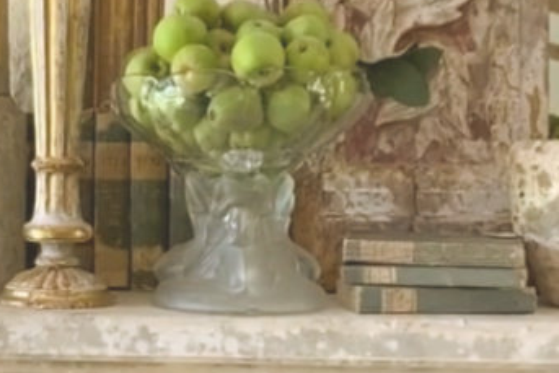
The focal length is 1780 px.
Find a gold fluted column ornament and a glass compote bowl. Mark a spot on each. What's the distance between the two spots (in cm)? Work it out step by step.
Gold fluted column ornament: at (57, 121), depth ≈ 188.4 cm
Glass compote bowl: at (240, 179), depth ≈ 184.3 cm
Difference in the image plane ≈ 20.0 cm
Depth difference = 188.4 - 184.3 = 4.1 cm
Total distance = √(difference in the image plane² + depth difference²) = √(20.0² + 4.1²) = 20.4 cm
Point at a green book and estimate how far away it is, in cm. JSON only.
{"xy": [435, 300], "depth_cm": 177.4}
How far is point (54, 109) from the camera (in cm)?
188.5
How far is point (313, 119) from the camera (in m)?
1.811
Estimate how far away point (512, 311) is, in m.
1.781
